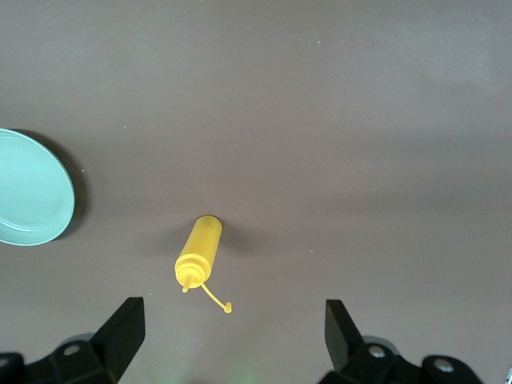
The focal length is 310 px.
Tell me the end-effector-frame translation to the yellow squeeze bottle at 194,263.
left by 6.8 centimeters, down by 5.7 centimeters and forward by 22.7 centimeters
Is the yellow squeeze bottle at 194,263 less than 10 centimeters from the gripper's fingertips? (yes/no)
no
